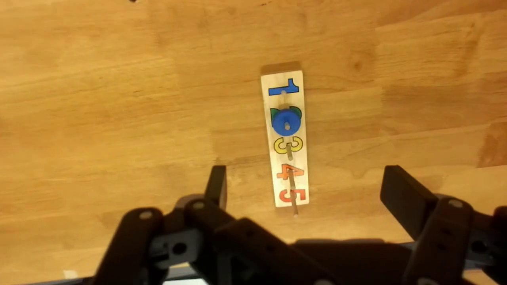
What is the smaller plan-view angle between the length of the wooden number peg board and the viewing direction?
~8 deg

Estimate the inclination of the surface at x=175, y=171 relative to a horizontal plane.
~0 deg

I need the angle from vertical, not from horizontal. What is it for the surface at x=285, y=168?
~87 deg

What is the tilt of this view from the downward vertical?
~27 deg

